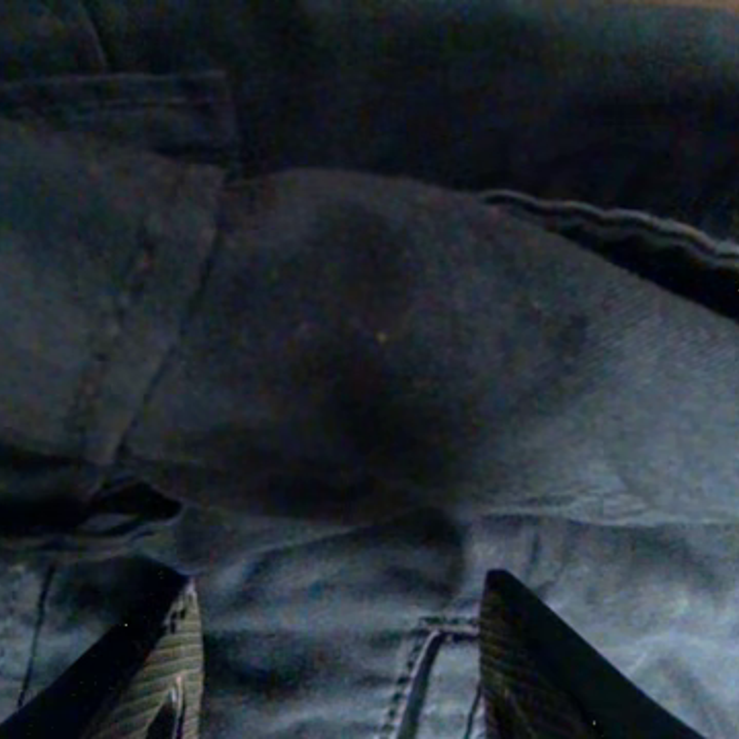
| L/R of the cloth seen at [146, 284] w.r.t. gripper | left |
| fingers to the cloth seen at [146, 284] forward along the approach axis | 0.6 cm |
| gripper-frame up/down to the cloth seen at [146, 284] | 4.6 cm up |
